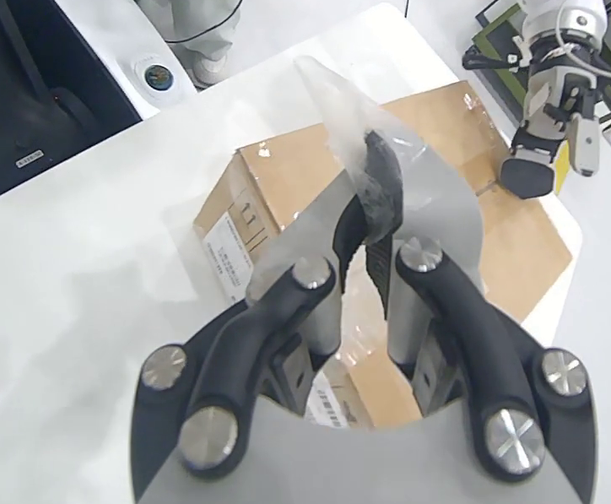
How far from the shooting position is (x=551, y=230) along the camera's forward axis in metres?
0.412

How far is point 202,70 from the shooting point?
42.07 inches

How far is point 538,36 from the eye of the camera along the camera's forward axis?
325 mm

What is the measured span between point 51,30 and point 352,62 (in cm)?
50.2

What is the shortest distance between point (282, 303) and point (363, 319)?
21.5 centimetres

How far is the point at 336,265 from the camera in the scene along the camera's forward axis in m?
0.093

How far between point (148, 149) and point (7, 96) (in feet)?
1.243

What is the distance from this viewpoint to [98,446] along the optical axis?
1.206ft

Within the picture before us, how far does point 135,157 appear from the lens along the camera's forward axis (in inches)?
16.83

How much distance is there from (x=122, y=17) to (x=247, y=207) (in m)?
0.625

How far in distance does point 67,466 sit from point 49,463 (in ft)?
0.043

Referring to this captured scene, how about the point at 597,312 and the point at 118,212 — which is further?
the point at 597,312

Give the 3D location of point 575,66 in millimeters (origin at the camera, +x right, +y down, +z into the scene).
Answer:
(242, -163, 302)

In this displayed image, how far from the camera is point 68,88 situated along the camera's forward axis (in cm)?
70.3

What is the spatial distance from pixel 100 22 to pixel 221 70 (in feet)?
1.452

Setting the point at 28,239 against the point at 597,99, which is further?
the point at 28,239

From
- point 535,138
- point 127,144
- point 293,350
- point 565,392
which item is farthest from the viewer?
point 127,144

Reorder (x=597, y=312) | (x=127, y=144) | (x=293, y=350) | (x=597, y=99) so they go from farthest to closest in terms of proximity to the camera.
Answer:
(x=597, y=312)
(x=127, y=144)
(x=597, y=99)
(x=293, y=350)

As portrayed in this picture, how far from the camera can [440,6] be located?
1.687m

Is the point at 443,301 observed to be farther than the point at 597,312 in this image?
No

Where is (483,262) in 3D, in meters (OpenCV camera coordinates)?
(0.158, 0.014, 0.357)

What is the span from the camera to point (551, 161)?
0.376 m

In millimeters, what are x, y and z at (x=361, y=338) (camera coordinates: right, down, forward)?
(36, 59, 288)
